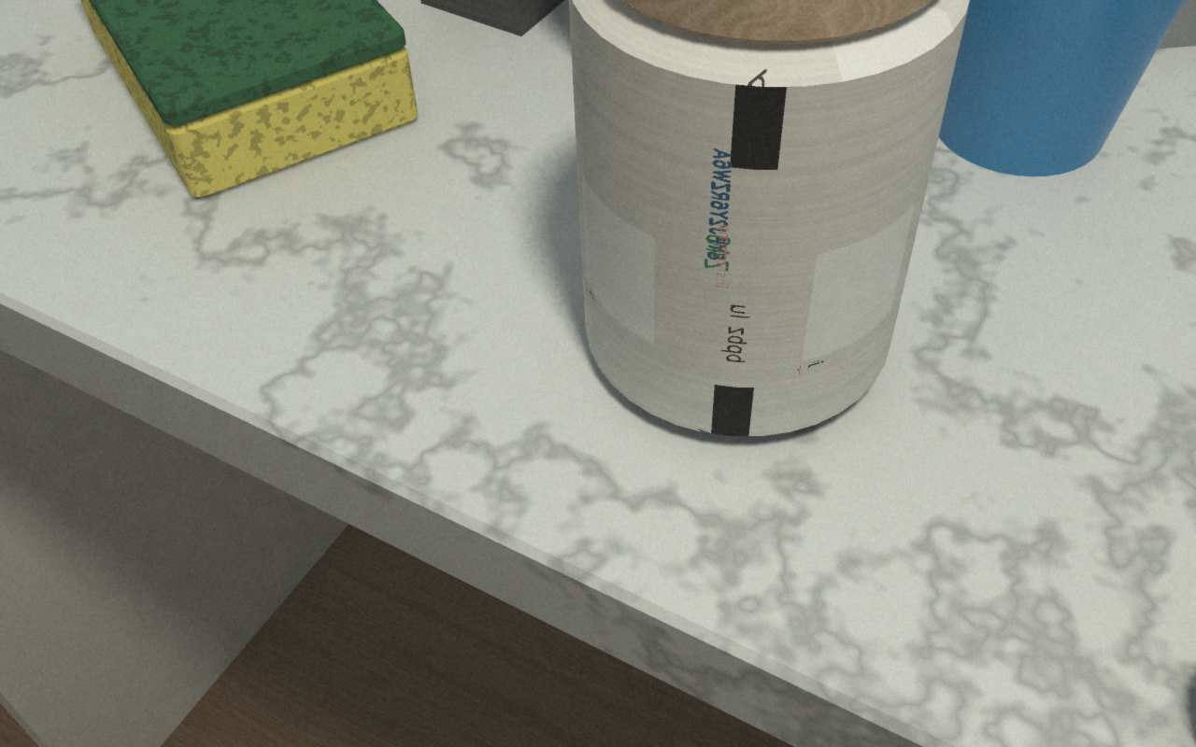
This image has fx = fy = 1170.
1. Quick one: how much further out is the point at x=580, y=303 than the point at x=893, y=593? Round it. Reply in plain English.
by 6 centimetres
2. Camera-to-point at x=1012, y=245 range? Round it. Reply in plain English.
Maybe 32 centimetres.
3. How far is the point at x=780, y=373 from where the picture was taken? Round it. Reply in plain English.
It's about 25 centimetres away.
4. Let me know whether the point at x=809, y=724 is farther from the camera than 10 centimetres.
yes
